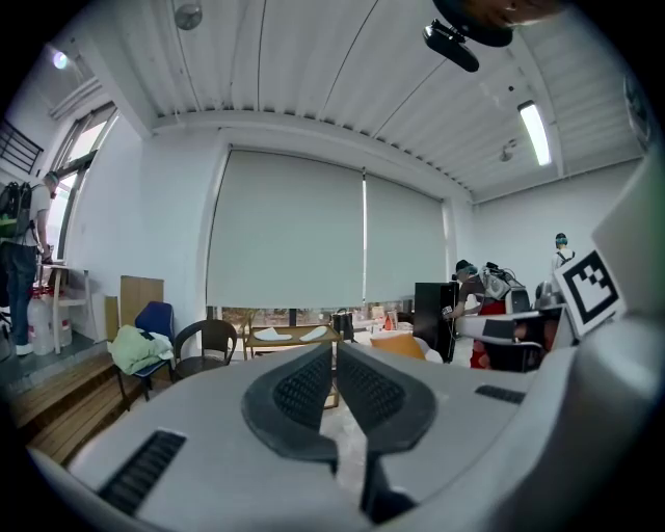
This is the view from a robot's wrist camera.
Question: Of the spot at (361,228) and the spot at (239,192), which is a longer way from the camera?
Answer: the spot at (361,228)

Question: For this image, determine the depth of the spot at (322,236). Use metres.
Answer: 1.78 metres

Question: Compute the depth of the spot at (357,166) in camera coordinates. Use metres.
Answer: 2.00 metres

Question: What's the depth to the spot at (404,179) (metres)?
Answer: 2.23 metres

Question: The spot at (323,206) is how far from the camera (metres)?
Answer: 1.80 metres

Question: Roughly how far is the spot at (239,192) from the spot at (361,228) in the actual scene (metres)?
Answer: 1.50 metres

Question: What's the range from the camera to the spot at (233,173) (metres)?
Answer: 1.47 metres

